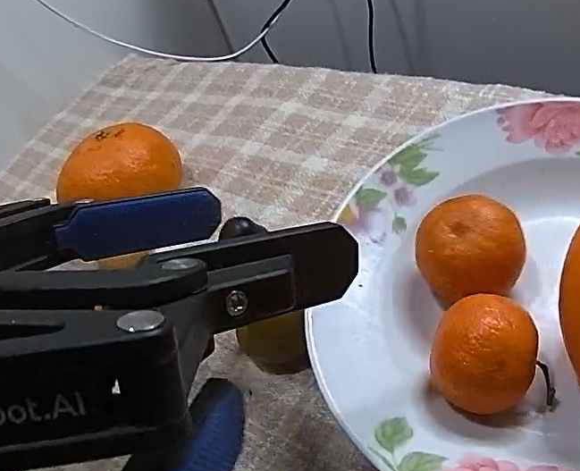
What is the Euclidean distance between pixel (x=289, y=147) and pixel (x=326, y=12)?
[A] 268 mm [B] 143 mm
A
For this image, is pixel (x=120, y=361) less than 200 mm away from the camera?
[A] Yes [B] No
A
Need depth of pixel (x=498, y=373) from the camera.
[A] 221 mm [B] 145 mm
B
Compute the depth of pixel (x=289, y=147) in camera coordinates.
[A] 312 mm [B] 657 mm
A
